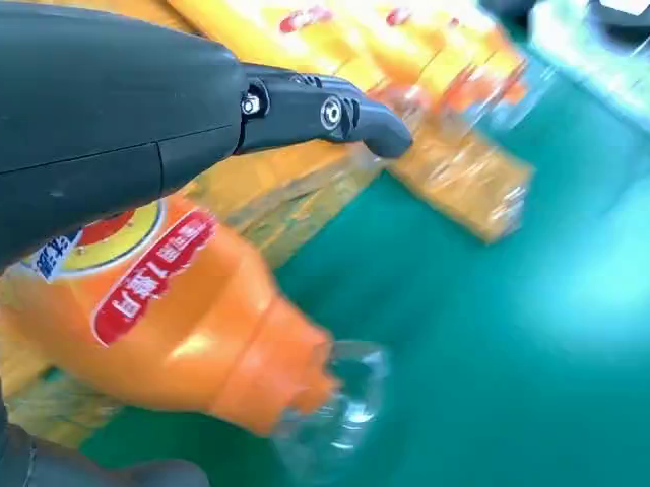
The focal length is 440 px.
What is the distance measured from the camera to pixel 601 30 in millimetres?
702

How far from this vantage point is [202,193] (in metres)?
0.236

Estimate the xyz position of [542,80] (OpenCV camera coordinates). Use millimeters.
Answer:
(260, -195, 536)

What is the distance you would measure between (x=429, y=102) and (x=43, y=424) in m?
0.292

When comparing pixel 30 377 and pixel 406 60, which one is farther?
pixel 406 60

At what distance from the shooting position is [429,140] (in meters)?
0.350

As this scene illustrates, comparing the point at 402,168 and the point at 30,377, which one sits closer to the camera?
the point at 30,377

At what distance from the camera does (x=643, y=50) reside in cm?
71.5

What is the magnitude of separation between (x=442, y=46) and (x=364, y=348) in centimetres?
22.7

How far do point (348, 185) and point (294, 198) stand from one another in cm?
4.6

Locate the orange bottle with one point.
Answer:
[193,314]

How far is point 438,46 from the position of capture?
0.318m

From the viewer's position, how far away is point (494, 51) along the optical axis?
35.1 cm

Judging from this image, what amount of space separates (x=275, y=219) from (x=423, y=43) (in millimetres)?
173

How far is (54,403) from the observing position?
162 mm

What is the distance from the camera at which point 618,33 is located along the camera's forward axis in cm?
71.1

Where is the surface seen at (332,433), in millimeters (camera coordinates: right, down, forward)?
(3, 86, 196)
